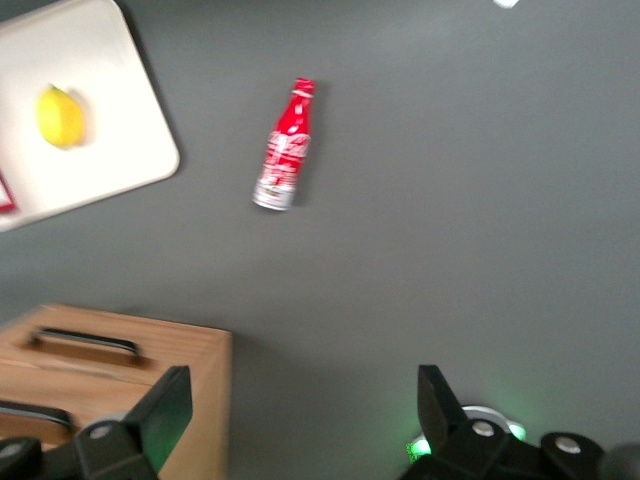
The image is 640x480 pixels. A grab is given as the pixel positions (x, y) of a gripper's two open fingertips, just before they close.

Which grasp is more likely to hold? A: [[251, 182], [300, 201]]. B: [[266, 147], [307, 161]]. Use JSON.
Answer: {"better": "B", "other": "off_balance"}

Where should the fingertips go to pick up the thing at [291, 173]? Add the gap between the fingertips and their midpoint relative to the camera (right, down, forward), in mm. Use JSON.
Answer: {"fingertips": [[266, 139], [312, 154]], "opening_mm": 71, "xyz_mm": [-51, -137, 563]}

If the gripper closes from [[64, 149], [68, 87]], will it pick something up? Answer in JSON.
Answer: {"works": true}

